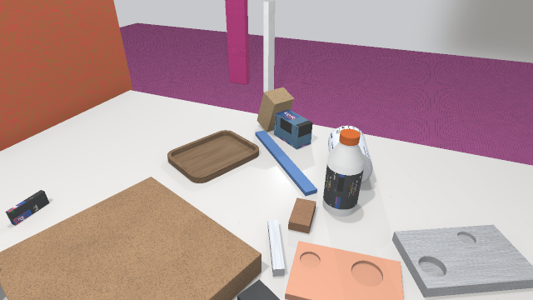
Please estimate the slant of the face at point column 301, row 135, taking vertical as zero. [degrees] 0°
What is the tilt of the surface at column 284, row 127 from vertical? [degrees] 0°
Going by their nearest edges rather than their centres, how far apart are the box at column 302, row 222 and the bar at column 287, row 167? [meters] 0.03 m
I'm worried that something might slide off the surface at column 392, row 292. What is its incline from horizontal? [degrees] 0°
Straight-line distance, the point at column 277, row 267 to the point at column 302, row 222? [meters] 0.09 m
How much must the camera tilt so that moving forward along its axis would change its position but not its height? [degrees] 31°
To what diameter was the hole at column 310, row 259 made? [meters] 0.03 m
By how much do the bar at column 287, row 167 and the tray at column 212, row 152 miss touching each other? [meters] 0.02 m
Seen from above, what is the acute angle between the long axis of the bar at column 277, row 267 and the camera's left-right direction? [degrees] 86°
